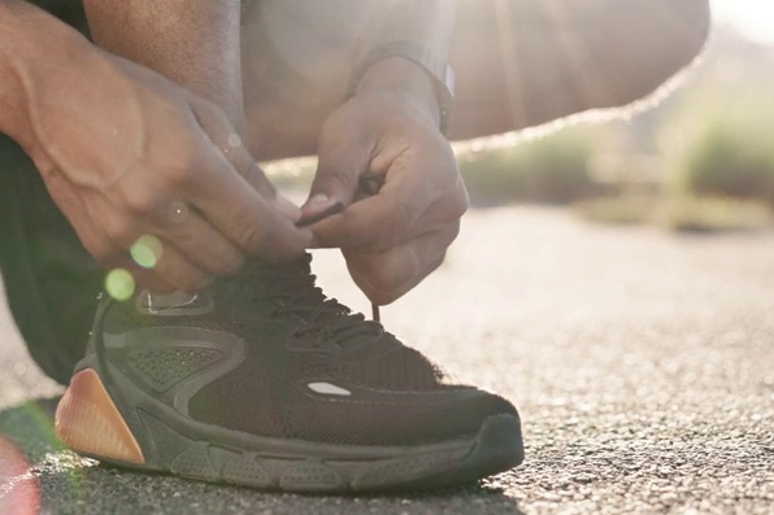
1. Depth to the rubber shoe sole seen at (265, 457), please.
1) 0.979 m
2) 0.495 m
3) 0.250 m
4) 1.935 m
1) 0.979 m
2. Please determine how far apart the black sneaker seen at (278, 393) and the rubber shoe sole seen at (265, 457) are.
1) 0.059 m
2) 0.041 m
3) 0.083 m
2) 0.041 m
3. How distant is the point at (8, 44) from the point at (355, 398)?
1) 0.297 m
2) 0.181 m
1) 0.297 m
